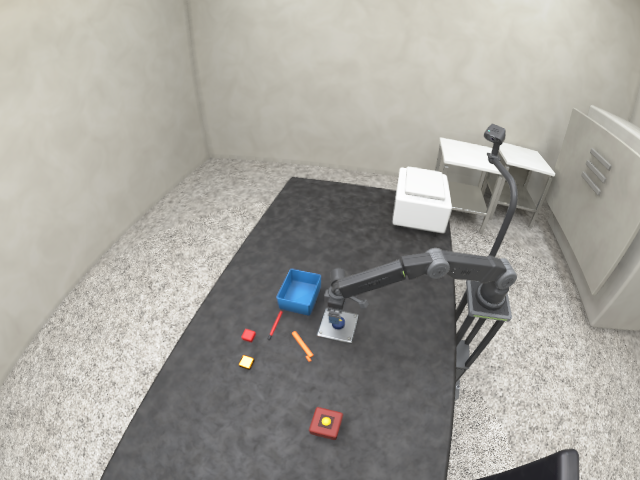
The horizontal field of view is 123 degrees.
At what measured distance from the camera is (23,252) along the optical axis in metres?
1.64

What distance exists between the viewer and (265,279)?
1.34 m

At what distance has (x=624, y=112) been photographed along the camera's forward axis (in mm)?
2008

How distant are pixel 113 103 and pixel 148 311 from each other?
6.980 feet

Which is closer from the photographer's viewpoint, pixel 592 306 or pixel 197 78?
pixel 592 306

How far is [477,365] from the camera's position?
5.620ft

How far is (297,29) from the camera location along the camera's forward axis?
9.145ft

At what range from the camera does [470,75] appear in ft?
8.53

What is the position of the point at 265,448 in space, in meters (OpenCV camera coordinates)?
(-0.172, 0.659, 0.771)

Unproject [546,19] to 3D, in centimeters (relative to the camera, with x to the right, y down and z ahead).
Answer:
(238.2, -231.9, 185.6)

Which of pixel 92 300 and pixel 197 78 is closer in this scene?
pixel 92 300

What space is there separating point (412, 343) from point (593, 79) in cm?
366.8

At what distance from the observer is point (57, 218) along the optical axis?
198.1 cm

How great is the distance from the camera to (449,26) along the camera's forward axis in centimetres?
233.2

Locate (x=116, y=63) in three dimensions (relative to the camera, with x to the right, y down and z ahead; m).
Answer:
(-2.088, -1.811, 2.173)

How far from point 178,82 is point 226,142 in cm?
115.5

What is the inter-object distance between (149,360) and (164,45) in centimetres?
340.5

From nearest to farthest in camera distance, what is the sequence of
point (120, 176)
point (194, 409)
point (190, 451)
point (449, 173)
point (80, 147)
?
point (190, 451)
point (194, 409)
point (80, 147)
point (120, 176)
point (449, 173)

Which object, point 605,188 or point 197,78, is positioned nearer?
point 605,188

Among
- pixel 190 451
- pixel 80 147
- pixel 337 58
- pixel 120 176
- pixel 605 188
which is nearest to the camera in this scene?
pixel 190 451

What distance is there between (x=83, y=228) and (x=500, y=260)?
10.841 feet

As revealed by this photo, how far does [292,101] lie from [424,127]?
1626mm

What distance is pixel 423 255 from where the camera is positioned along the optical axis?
88.9 cm
